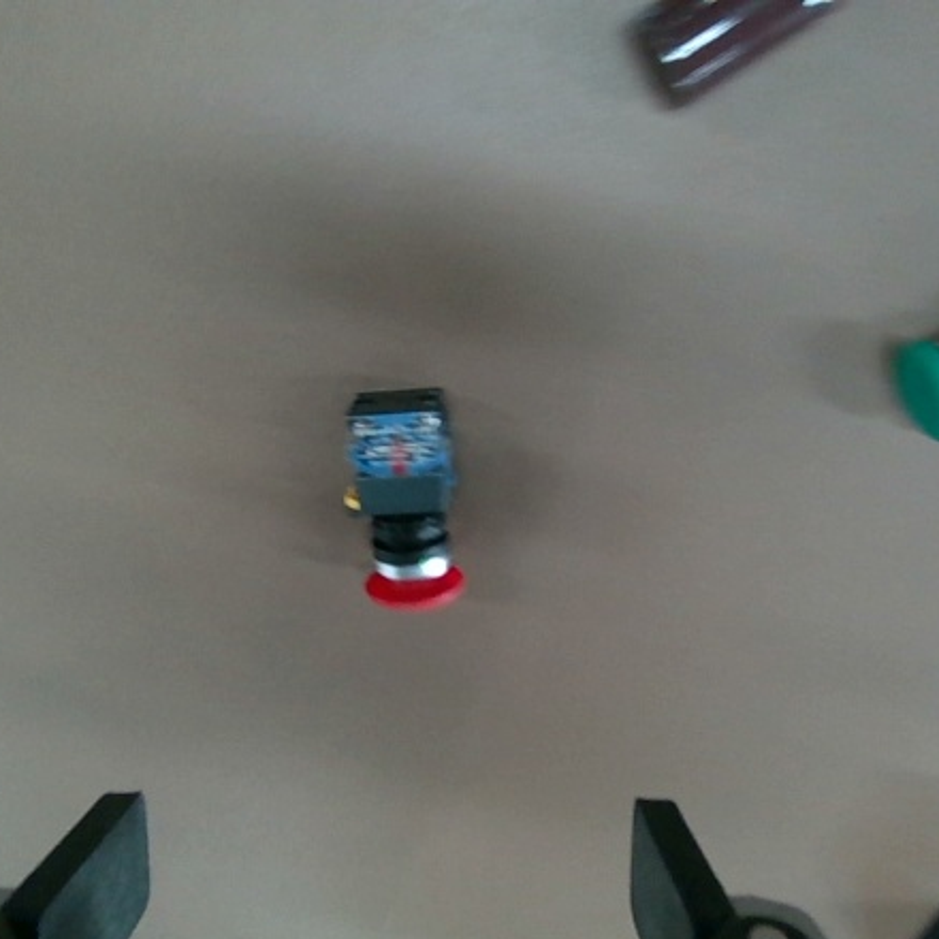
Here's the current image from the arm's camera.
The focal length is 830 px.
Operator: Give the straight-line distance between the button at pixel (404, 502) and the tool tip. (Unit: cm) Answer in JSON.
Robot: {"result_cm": 14.8}
